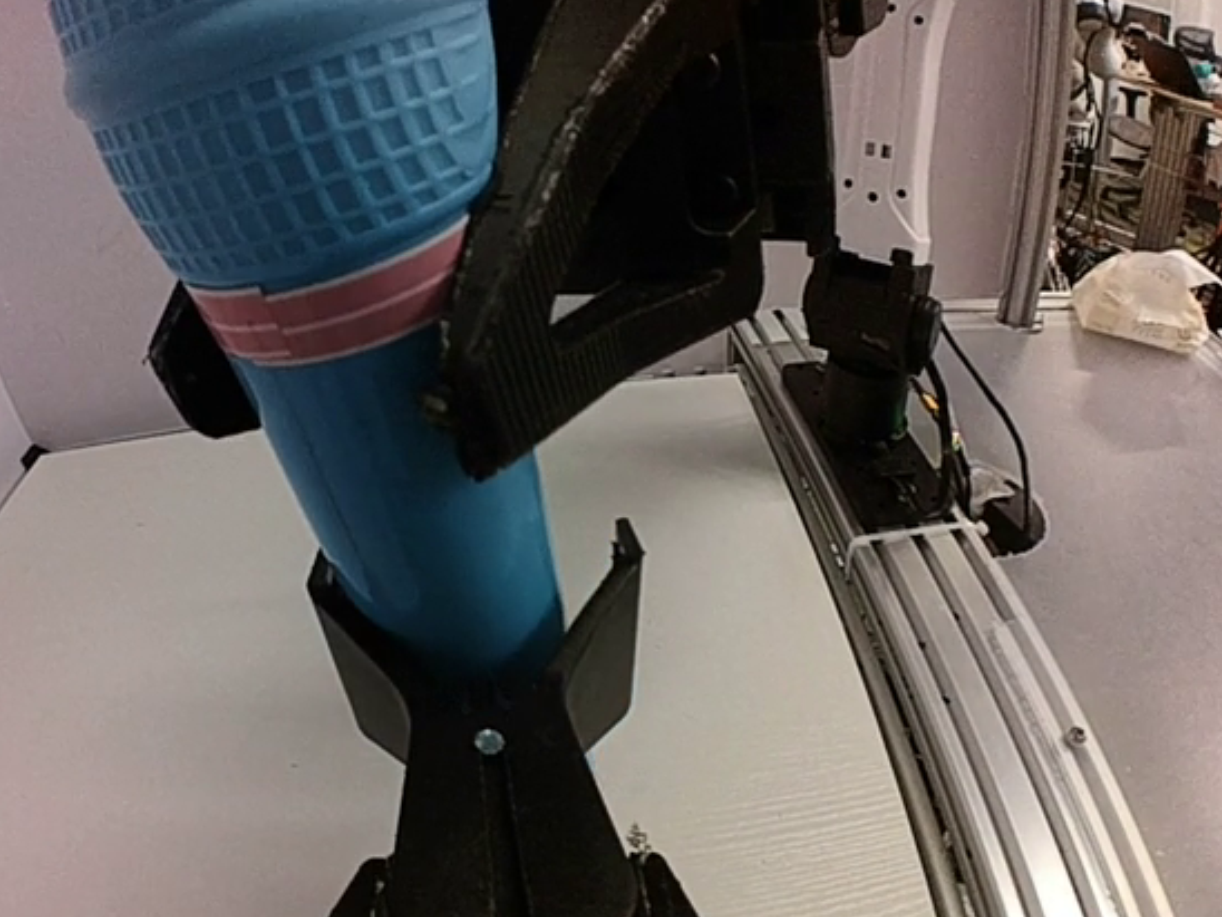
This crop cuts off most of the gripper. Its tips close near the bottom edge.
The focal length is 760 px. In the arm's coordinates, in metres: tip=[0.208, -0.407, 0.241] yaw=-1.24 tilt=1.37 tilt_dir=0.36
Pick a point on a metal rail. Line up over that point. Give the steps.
Metal rail: pixel (935, 628)
Spot straight below the gripper: (509, 894)
Error right in the picture: about 0.209 m
Error up in the picture: about 0.219 m
Picture right, in the arm's axes = (cos(yaw), sin(yaw)) = (cos(-1.24), sin(-1.24)) = (0.325, -0.946)
Picture up, in the arm's axes = (-sin(yaw), cos(yaw)) = (0.946, 0.325)
Move = error right * picture right + error up * picture up = 0.209 * (0.325, -0.946) + 0.219 * (0.946, 0.325) = (0.275, -0.127) m
New position = tip + move = (0.208, -0.407) + (0.275, -0.127) = (0.483, -0.534) m
Length of the move = sqrt(0.275^2 + (-0.127)^2) = 0.303 m
Lined up to begin with (within 0.02 m)? 0.303 >= 0.02, so no
